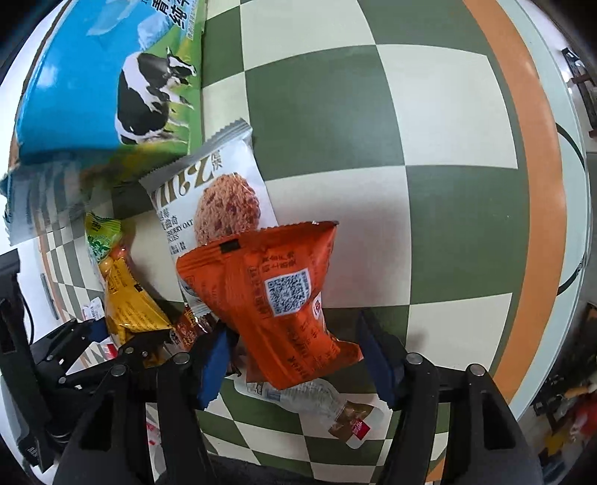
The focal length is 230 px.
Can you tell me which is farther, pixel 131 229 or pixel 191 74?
pixel 131 229

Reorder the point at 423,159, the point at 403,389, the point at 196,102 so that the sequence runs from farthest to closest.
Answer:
the point at 196,102
the point at 423,159
the point at 403,389

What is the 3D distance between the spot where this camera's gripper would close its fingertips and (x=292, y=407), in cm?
8.6

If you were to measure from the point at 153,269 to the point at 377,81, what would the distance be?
0.203 m

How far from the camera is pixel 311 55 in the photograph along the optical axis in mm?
91

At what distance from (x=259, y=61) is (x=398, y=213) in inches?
4.60

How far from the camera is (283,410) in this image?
0.166m

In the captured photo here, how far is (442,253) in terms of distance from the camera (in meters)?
0.101

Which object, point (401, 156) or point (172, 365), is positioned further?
point (401, 156)

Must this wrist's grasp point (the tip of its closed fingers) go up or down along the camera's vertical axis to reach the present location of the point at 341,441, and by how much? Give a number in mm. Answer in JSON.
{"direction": "down", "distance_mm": 144}

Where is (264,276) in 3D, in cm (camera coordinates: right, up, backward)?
(-1.2, -0.9, -8.8)

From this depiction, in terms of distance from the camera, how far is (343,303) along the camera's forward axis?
126 mm

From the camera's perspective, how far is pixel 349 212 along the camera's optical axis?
111 millimetres

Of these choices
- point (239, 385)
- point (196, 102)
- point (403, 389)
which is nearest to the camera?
point (403, 389)

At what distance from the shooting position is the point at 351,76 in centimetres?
9.1

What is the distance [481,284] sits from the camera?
0.322ft

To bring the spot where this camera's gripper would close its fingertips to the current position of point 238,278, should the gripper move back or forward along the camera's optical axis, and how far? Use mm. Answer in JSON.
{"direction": "back", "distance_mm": 39}

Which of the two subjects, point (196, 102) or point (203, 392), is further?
point (196, 102)

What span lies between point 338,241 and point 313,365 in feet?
0.208

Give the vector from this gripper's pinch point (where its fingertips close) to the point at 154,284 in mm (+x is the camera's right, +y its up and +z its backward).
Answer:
(-121, 10, -39)

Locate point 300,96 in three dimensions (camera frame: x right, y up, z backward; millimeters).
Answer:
(2, 82, -100)

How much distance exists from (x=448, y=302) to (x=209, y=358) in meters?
0.123

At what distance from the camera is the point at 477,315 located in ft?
0.338

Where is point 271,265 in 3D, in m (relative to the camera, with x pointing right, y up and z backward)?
(-0.009, -0.005, -0.088)

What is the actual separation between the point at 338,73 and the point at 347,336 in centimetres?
15.0

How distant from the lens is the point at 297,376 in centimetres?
10.3

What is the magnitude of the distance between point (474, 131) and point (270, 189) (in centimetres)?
11.7
